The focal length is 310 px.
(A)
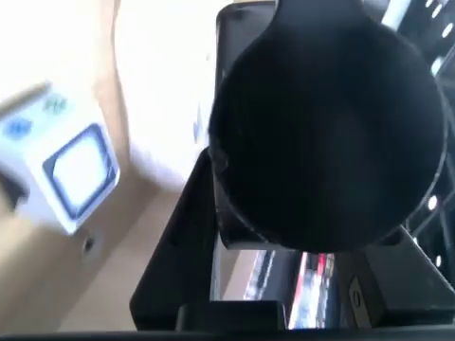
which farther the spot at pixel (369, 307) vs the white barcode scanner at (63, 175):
white barcode scanner at (63, 175)
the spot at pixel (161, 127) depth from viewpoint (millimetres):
472
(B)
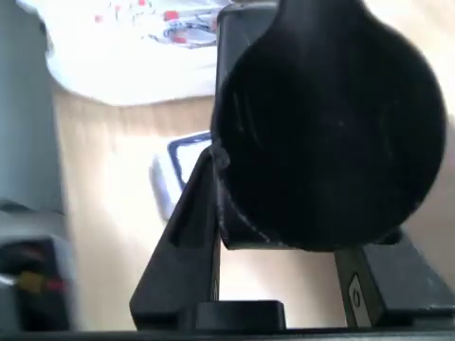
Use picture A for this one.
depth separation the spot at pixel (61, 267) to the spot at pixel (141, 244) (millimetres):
117
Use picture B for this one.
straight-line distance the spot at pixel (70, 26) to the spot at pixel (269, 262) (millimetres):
413
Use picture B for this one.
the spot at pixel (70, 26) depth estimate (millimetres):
411
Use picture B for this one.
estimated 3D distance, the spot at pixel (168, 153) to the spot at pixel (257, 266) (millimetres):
195
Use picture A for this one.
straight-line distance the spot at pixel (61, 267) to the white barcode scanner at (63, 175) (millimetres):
246
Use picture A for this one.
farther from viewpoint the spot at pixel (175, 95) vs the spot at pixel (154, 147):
spot at pixel (154, 147)
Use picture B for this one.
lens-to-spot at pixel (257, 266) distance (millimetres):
424
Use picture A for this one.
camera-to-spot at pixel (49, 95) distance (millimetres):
304
